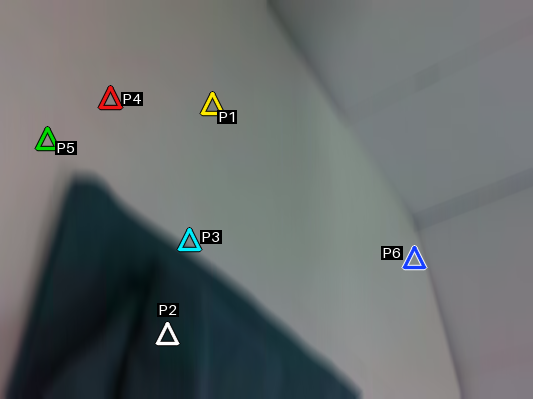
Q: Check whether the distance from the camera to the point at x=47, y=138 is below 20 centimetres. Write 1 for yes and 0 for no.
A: 0
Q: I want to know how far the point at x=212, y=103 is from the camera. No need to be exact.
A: It's about 52 centimetres away.
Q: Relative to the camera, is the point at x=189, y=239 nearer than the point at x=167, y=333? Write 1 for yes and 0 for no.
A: 0
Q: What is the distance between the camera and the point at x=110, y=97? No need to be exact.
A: Its depth is about 37 centimetres.
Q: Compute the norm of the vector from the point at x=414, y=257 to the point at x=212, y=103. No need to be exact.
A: About 72 centimetres, straight-line.
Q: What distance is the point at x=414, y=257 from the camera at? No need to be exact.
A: The point at x=414, y=257 sits about 109 centimetres away.
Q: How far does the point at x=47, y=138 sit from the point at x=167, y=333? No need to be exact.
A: Estimated: 13 centimetres.
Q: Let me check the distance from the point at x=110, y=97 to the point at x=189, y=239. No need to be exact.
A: Best guess: 12 centimetres.
